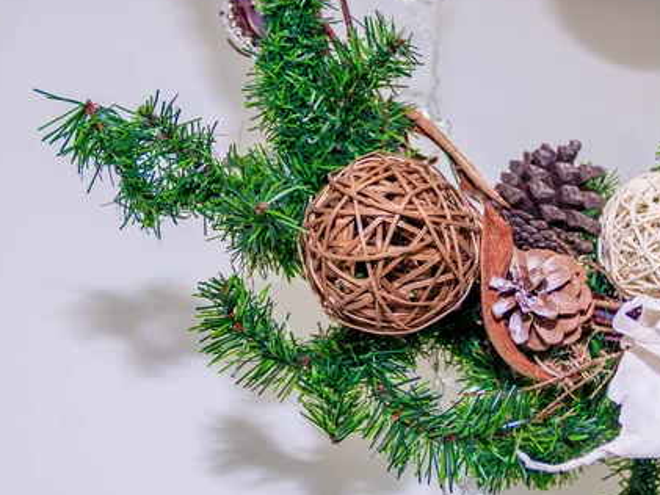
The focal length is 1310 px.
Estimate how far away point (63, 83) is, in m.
0.76
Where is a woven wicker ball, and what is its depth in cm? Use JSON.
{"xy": [391, 245], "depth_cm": 55.7}
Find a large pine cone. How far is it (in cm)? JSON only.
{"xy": [552, 201], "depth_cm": 61.0}
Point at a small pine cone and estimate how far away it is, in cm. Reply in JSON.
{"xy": [543, 299], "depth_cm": 57.5}
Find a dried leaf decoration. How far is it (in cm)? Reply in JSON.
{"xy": [489, 296], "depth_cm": 57.2}
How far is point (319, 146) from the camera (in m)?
0.60
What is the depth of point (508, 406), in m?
0.59
